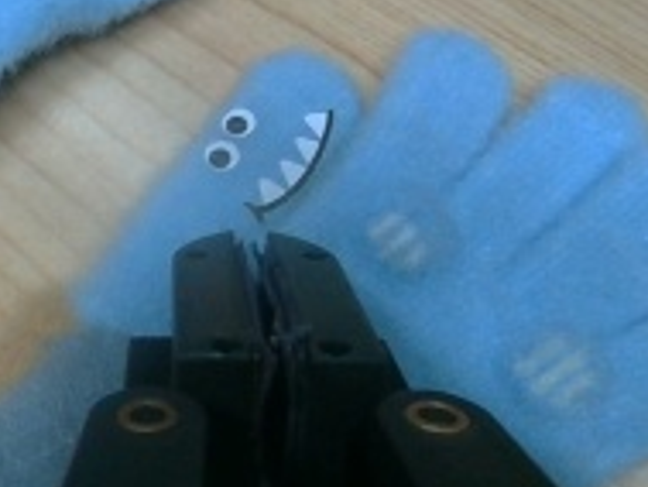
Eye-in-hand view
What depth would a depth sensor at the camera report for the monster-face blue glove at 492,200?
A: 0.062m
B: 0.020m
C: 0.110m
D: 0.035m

C

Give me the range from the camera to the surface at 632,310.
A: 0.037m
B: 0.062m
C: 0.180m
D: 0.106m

D

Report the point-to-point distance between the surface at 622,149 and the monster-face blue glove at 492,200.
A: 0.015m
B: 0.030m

B

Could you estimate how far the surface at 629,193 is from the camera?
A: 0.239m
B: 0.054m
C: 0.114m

C

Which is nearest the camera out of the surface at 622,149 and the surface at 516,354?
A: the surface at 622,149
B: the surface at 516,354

B

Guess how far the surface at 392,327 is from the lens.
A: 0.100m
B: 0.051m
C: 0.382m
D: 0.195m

A

